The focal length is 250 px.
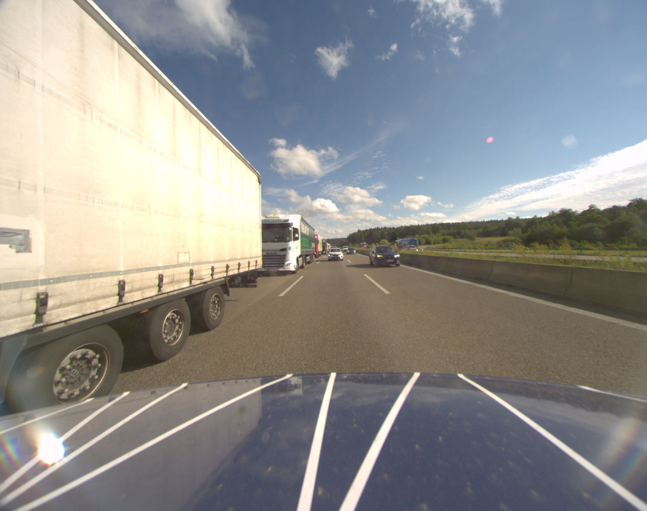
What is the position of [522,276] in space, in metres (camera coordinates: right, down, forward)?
(7.02, 0.73, 8.46)

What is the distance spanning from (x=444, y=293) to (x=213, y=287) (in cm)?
718

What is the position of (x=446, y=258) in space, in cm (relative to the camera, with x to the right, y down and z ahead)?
(767, 16, 1516)

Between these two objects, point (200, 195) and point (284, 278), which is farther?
point (284, 278)

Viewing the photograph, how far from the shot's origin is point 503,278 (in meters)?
9.38

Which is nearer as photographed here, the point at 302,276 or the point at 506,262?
the point at 506,262

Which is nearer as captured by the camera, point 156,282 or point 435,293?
point 156,282

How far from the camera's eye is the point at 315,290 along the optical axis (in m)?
10.0

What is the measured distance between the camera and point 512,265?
9233 millimetres

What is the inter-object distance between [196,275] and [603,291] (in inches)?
360

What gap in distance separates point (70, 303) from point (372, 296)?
7.20 meters

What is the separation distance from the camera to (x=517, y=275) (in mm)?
8721

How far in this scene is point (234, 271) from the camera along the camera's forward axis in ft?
19.2

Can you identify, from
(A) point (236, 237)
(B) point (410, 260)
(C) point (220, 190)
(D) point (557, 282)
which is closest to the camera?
(C) point (220, 190)

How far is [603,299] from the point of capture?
5.79m

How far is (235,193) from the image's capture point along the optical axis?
5986 millimetres

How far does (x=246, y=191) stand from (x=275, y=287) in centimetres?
555

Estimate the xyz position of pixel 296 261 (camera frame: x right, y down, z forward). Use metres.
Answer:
(-1.65, 0.38, 15.38)

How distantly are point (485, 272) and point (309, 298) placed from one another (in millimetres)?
7883

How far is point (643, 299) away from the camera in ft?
16.6

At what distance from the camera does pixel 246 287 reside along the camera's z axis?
7.79 meters

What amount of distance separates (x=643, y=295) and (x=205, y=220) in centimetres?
916

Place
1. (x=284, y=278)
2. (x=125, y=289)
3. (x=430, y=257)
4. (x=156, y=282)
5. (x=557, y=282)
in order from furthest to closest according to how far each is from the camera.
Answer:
1. (x=430, y=257)
2. (x=284, y=278)
3. (x=557, y=282)
4. (x=156, y=282)
5. (x=125, y=289)
